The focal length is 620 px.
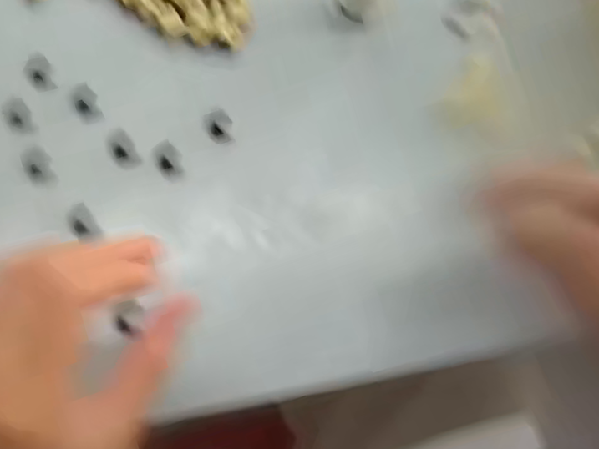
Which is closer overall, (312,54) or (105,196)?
(105,196)

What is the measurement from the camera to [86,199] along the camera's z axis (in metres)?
0.325

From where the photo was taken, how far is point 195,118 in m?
0.350

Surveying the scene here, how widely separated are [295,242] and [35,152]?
0.151 metres

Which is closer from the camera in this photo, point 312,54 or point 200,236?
point 200,236

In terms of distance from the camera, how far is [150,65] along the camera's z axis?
0.353 m

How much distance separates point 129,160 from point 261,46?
10.8 cm

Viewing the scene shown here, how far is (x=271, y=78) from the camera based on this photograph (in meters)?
0.368

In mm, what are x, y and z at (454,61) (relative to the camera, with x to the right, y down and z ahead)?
(90, -102, 395)

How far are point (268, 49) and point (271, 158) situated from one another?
0.233 ft

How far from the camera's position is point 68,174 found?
1.065ft

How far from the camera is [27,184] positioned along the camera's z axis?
318 mm

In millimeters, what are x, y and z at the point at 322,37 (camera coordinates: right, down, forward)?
(11, -115, 379)

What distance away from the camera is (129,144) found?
13.26 inches

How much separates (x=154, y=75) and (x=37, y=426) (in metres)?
0.220

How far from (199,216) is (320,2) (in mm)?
159

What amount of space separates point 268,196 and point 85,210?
10.1 centimetres

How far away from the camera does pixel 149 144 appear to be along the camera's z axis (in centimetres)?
34.0

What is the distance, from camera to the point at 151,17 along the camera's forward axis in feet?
1.176

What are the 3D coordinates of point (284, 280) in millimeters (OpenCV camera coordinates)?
(-11, 28, 341)
